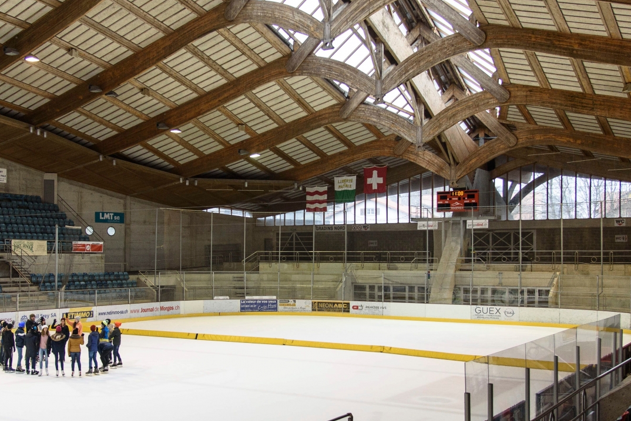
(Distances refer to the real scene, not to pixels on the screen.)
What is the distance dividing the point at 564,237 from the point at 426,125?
52.5 feet

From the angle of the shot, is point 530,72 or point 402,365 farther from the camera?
point 530,72

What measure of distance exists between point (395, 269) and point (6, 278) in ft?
72.9

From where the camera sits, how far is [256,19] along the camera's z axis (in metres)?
23.8

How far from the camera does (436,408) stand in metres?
13.3

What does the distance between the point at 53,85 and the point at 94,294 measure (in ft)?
30.5

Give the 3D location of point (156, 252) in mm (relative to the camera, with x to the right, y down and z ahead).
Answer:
(-9095, 2385, 38228)

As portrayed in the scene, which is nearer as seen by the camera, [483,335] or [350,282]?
[483,335]

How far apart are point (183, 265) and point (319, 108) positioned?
17244 millimetres

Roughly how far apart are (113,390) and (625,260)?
35.9 metres

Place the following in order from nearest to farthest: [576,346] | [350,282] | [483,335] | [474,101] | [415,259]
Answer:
[576,346], [483,335], [474,101], [350,282], [415,259]

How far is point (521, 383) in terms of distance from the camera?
8.73 metres

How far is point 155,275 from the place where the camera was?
37731mm

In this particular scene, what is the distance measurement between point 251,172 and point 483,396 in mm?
36165

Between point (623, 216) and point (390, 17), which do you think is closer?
point (390, 17)

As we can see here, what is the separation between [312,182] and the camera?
46.5 meters

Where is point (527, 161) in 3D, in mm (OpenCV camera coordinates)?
(12923, -2967, 43458)

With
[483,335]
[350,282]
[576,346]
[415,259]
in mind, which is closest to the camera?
[576,346]

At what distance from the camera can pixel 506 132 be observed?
1424 inches

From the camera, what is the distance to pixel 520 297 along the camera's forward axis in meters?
32.3

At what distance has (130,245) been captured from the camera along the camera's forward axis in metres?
41.9

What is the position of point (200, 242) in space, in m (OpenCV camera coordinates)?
(-8.09, 2.23, 47.25)

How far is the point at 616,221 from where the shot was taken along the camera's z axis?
39.2 meters
